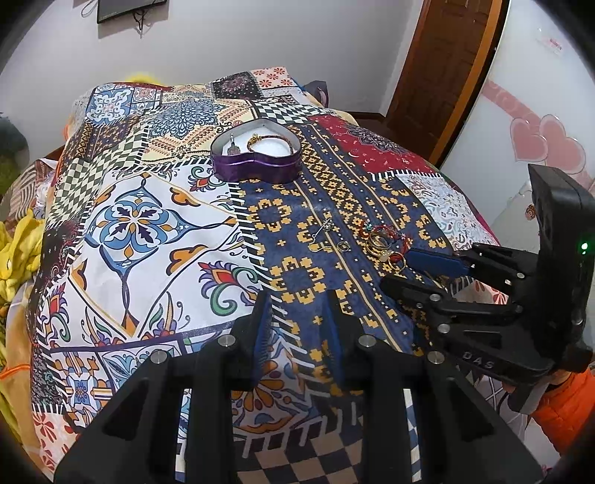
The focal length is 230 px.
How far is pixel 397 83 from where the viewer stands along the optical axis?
62.19 inches

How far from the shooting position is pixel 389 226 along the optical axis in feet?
0.687

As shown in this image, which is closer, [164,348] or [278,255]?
[164,348]

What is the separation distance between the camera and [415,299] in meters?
0.136

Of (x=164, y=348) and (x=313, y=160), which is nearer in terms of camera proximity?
(x=164, y=348)

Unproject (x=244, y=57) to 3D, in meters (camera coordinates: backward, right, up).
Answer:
(-1.041, -0.326, 1.121)

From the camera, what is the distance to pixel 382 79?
1589mm

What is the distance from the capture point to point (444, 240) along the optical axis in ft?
0.668

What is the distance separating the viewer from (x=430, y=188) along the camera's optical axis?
25.6cm

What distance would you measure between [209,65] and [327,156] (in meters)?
1.292

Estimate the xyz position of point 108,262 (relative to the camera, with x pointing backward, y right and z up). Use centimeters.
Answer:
(-11.8, -13.2, -1.6)

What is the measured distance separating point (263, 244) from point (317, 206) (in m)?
0.067

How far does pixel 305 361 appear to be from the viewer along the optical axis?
11.8 cm

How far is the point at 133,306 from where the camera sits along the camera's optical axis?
10.9cm

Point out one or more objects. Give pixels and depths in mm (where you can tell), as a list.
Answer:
- purple heart-shaped box (257,164): 223 mm
- gold bracelet (273,140)
- brown door (446,67)
- patterned bedspread (149,231): 156 mm

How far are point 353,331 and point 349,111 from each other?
2.116 metres

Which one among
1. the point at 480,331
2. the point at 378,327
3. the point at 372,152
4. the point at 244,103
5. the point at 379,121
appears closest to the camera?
the point at 480,331

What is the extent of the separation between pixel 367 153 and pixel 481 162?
3.182ft
